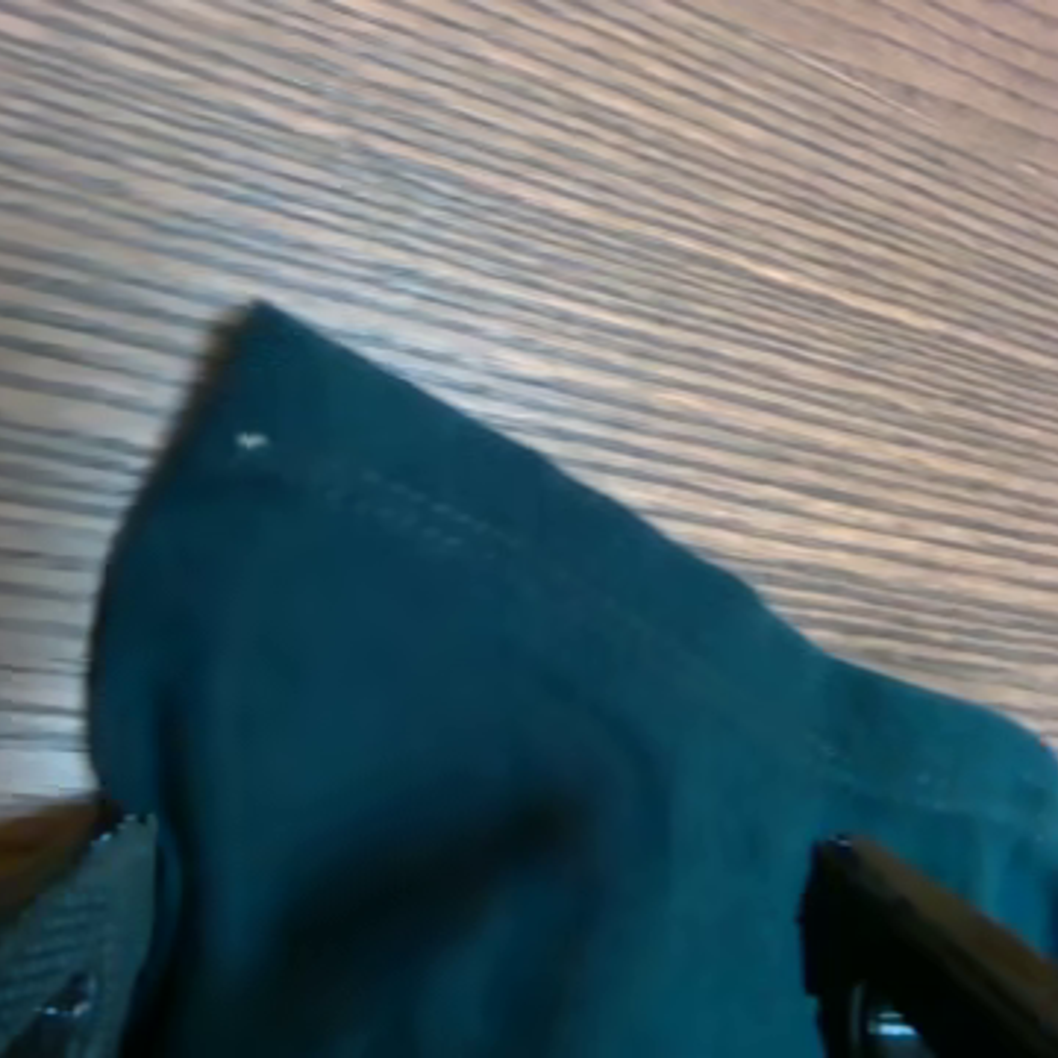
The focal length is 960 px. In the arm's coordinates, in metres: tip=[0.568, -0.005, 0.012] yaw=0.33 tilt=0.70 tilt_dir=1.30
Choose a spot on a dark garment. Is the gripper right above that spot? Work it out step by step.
Dark garment: pixel (492, 750)
Going straight down, the gripper lands at: (416, 838)
Error right in the picture ≈ 0.010 m
Error up in the picture ≈ 0.009 m
Picture right, in the arm's axes = (cos(yaw), sin(yaw)) = (cos(0.33), sin(0.33)) = (0.946, 0.324)
Picture up, in the arm's axes = (-sin(yaw), cos(yaw)) = (-0.324, 0.946)
Move = error right · picture right + error up · picture up = 0.010 · (0.946, 0.324) + 0.009 · (-0.324, 0.946) = (0.007, 0.012) m
Target = tip + move = (0.568, -0.005) + (0.007, 0.012) = (0.575, 0.007) m
Distance to move = √(0.007² + 0.012²) = 0.014 m
Lined up (within 0.02 m)? 0.014 < 0.02, so yes
